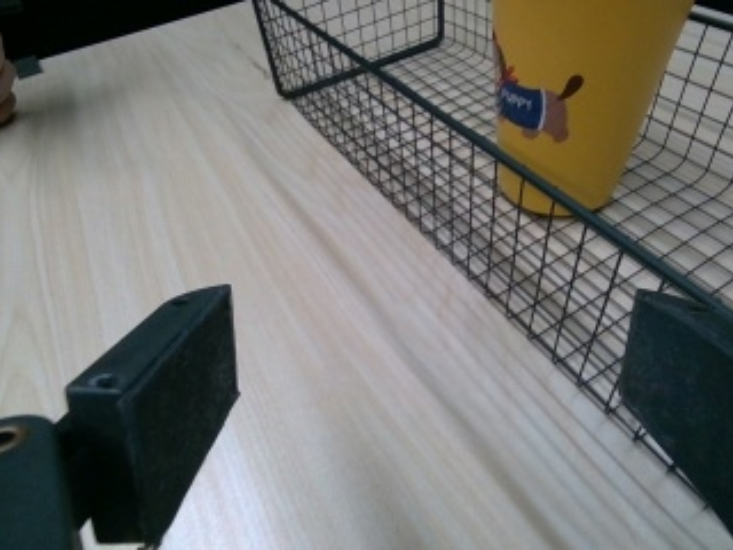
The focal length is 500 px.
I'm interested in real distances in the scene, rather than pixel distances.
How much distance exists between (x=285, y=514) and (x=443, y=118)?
146 mm

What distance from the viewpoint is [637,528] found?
5.88 inches

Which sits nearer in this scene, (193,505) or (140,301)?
(193,505)

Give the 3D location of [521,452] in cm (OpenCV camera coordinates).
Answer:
(5.4, 6.1, 17.0)

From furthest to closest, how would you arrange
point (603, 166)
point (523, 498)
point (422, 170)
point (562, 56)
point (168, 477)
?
point (422, 170), point (603, 166), point (562, 56), point (523, 498), point (168, 477)

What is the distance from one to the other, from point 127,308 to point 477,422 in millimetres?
173

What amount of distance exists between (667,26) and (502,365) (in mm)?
137

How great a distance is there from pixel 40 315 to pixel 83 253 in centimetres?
4.3

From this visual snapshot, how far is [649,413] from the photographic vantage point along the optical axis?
0.083 meters

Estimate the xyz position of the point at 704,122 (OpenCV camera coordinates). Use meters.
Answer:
(0.200, -0.090, 0.287)

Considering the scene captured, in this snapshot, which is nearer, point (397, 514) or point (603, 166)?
point (397, 514)

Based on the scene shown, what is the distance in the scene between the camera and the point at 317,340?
0.707ft

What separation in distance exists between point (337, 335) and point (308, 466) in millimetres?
57

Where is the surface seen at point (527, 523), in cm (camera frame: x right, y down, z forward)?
(5.1, 7.8, 15.5)

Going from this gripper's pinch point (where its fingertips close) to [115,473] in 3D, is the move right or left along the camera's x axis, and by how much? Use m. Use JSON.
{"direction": "left", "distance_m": 0.043}

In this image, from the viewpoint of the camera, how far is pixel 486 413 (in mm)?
182

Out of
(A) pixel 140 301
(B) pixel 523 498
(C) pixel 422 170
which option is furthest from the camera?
(C) pixel 422 170

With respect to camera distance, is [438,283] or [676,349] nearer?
[676,349]

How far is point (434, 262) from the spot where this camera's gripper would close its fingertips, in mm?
128

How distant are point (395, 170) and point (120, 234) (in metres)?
0.160

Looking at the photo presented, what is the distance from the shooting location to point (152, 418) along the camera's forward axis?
6.5 centimetres

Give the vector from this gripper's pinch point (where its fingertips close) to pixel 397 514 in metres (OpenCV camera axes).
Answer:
(-0.002, 0.072, 0.050)

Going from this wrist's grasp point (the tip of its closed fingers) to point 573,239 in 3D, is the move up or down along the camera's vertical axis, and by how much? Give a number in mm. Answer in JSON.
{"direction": "up", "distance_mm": 24}

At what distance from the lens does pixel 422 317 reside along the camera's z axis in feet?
0.710

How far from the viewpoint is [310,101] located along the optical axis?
1.193 ft

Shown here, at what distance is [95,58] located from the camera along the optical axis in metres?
0.480

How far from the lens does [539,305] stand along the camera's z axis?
0.690 ft
